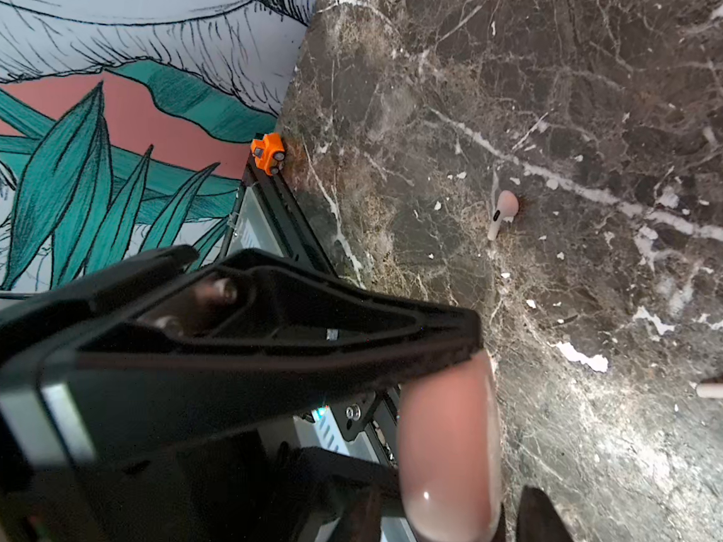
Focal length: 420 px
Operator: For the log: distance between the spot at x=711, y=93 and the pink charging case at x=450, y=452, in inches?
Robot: Approximately 7.9 in.
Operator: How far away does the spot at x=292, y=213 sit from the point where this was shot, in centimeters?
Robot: Approximately 52.9 cm.
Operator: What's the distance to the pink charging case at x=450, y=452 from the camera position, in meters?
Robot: Approximately 0.088 m.
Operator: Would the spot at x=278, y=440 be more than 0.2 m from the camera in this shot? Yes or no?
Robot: No.
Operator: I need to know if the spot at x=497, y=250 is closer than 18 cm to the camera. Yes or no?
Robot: No.
